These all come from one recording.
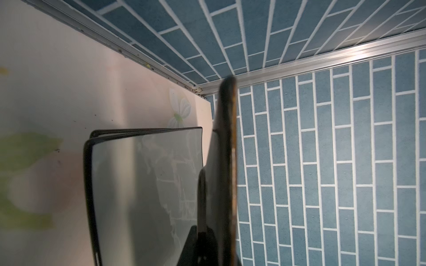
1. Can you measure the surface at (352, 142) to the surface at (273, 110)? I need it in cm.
The segment joining the surface at (352, 142) and the surface at (273, 110) has a length of 21.8 centimetres.
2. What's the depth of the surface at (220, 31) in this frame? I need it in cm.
Relative to the camera, the surface at (220, 31) sits at a depth of 24.1 centimetres.
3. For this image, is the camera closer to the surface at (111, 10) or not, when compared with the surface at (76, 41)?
no
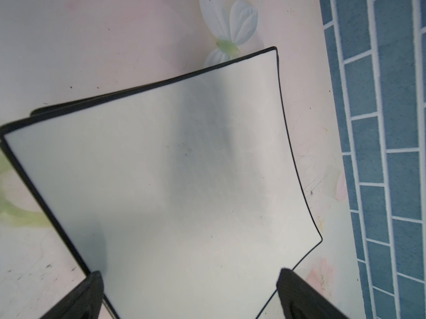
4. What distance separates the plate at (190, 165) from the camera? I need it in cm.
The depth of the plate at (190, 165) is 15.0 centimetres.
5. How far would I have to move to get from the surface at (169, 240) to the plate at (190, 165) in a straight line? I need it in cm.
The distance of the surface at (169, 240) from the plate at (190, 165) is about 5.8 centimetres.
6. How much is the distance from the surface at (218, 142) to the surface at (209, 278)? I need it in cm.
A string stretched from the surface at (218, 142) to the surface at (209, 278) would measure 11.7 centimetres.
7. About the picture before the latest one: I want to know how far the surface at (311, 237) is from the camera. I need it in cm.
From where the picture was taken, the surface at (311, 237) is about 45.7 centimetres away.
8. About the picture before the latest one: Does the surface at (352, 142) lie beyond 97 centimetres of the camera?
no
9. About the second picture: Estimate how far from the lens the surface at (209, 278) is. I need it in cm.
From the lens, the surface at (209, 278) is about 15.6 centimetres away.
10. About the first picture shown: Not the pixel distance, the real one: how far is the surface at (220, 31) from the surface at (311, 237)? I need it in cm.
The actual distance between the surface at (220, 31) and the surface at (311, 237) is close to 56.8 centimetres.
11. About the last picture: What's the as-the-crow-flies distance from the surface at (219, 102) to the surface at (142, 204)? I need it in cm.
The distance of the surface at (219, 102) from the surface at (142, 204) is about 11.2 centimetres.
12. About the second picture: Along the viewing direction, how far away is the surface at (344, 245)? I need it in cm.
As far as I can tell, the surface at (344, 245) is 37.5 centimetres from the camera.
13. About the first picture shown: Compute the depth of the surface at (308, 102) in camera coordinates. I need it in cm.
The surface at (308, 102) sits 42.4 centimetres from the camera.
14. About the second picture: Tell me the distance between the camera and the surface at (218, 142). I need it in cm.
As far as I can tell, the surface at (218, 142) is 17.3 centimetres from the camera.
